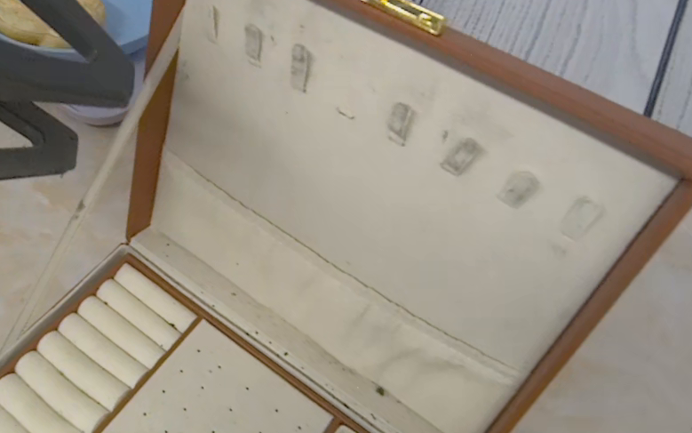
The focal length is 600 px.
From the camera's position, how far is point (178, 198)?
32.8 centimetres

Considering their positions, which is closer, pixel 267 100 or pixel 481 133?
pixel 481 133

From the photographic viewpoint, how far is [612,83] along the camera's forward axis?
539mm

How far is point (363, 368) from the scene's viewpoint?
31.2cm

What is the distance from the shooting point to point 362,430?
0.963ft

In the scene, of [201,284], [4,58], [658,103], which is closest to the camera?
[4,58]

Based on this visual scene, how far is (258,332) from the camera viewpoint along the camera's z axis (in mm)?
314

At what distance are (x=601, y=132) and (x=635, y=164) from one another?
1.4 cm

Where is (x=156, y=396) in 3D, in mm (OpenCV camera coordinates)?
(-95, 83, 278)

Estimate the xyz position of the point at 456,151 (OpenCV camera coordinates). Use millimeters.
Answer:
(41, -23, 252)

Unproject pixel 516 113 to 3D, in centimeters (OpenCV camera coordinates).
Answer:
(5.9, -3.4, 23.6)

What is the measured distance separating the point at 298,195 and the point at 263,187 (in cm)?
2.0

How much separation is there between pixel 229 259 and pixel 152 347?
6.2cm

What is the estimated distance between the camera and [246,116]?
0.958 feet

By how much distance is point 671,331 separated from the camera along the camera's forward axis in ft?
1.477

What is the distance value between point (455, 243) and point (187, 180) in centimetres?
14.6

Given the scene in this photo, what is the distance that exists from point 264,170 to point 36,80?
0.154 metres

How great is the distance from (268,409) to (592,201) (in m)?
0.165

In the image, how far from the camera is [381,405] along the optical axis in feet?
0.999

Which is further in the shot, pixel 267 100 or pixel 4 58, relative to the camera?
pixel 267 100

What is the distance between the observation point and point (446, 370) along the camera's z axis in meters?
0.292

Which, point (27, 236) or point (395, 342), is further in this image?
point (27, 236)

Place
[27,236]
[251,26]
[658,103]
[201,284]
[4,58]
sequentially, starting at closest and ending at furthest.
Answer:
[4,58] → [251,26] → [201,284] → [27,236] → [658,103]
